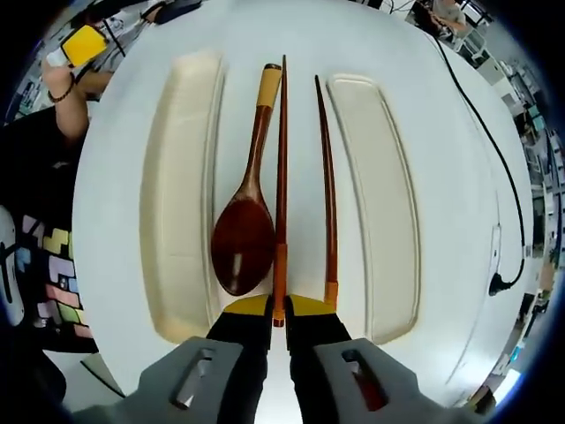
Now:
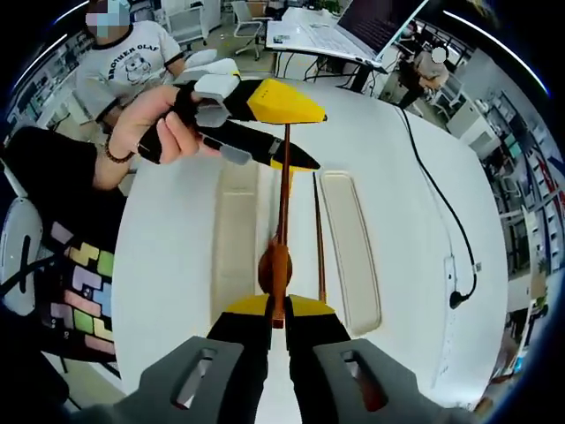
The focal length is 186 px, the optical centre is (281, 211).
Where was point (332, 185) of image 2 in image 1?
[348, 95]
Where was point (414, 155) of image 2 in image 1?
[454, 83]
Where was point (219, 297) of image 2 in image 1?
[167, 286]
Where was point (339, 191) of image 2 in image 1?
[361, 105]
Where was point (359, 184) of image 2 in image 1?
[392, 100]
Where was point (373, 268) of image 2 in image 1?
[417, 240]
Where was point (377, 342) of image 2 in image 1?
[403, 346]
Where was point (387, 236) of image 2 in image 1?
[437, 186]
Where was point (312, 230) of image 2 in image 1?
[315, 169]
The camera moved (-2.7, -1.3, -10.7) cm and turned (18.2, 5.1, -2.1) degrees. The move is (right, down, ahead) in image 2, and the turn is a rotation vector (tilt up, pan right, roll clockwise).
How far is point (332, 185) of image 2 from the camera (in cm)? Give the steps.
Match in image 1: (348, 95)
Lens distortion: too large to triangulate
Depth by eye ≈ 26.6 cm
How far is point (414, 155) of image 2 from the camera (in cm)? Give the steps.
Match in image 1: (454, 83)
Lens distortion: too large to triangulate
Depth by eye ≈ 33.5 cm
